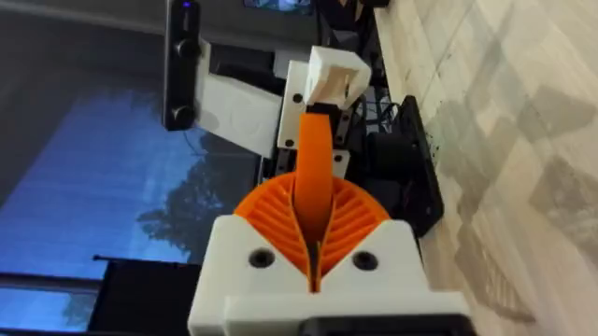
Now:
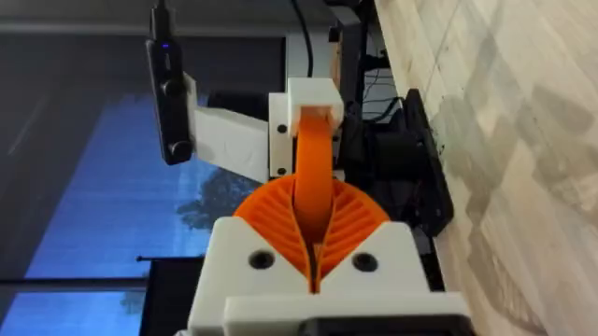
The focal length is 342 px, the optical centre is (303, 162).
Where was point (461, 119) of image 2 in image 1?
[458, 121]
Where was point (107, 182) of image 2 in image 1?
[72, 174]
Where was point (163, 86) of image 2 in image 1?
[177, 46]
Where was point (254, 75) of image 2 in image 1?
hidden
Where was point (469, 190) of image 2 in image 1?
[461, 188]
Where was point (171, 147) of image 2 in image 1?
[174, 111]
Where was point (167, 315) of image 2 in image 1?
[117, 320]
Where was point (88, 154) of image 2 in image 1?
[54, 143]
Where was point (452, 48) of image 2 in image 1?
[454, 55]
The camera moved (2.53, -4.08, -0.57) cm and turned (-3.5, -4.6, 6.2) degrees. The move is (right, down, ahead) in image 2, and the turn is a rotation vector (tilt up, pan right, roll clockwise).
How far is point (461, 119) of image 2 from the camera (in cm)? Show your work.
In image 1: (458, 121)
Lens distortion: small
Without the rotation = (458, 121) rotated by (3.5, 4.6, -6.2) degrees = (487, 79)
Parallax in y = 79 - 119 = -40 px
Pixels from centre = 79 - 162 = -83 px
Depth = (focal length * move down - pixels from centre * move ahead) / parallax = (342 * (-4.08) - (-83) * (-0.57)) / (-40) = (-1395.36 - 47.31) / (-40) = -1442.67 / (-40) = 36.1 cm
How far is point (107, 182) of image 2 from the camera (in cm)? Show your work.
In image 1: (72, 174)
Lens distortion: small
Without the rotation = (72, 174) rotated by (3.5, 4.6, -6.2) degrees = (112, 175)
Parallax in y = 175 - 182 = -7 px, too small to triangulate
Depth by eye ~ 222.2 cm
